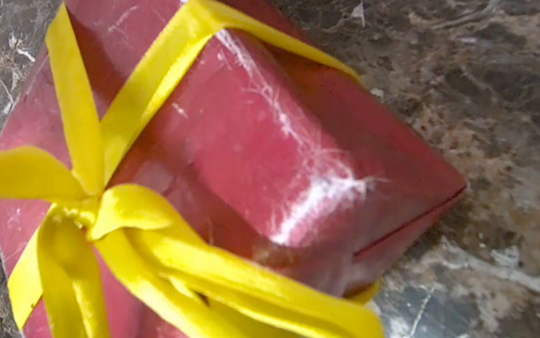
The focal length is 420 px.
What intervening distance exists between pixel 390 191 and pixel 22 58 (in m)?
0.340

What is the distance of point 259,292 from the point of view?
82 millimetres

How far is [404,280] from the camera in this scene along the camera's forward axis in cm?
15.2

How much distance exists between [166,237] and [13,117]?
4.66 inches

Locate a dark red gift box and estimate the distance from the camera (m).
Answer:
(259, 115), 0.094 m

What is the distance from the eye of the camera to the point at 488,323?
139 mm

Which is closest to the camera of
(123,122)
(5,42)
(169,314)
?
(169,314)

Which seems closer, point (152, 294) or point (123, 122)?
point (152, 294)

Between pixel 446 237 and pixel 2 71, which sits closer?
pixel 446 237

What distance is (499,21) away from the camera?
0.138 meters

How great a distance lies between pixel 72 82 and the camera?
0.428 feet

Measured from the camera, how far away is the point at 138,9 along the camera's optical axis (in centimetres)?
12.0

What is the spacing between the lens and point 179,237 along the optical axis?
0.089m

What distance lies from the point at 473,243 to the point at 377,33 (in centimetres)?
7.6

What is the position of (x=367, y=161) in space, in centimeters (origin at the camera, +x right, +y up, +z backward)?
(2.0, 0.2, -9.0)

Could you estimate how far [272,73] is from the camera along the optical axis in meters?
0.097

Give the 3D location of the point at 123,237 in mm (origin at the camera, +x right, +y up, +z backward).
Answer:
(-33, -14, -92)

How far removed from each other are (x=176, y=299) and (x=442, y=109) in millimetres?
108

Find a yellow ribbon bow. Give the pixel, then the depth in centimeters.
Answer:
(89, 209), 10.2 centimeters
